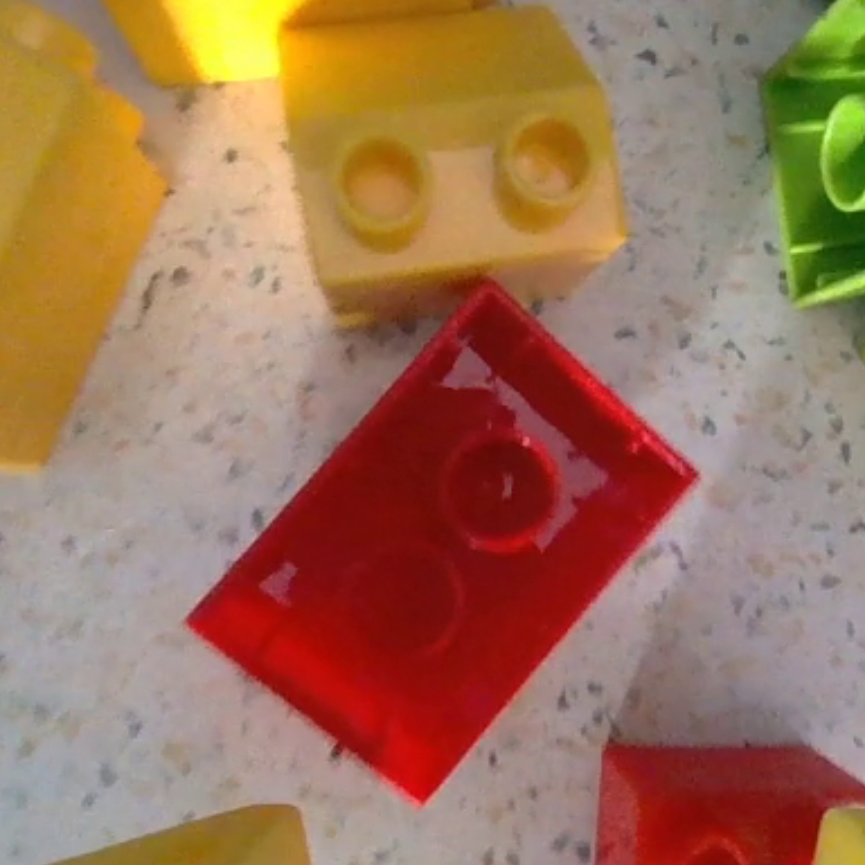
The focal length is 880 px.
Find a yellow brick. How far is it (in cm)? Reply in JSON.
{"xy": [453, 158], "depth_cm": 8.3}
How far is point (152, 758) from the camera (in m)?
0.111
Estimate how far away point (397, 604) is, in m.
0.093
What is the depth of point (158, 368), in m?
0.108
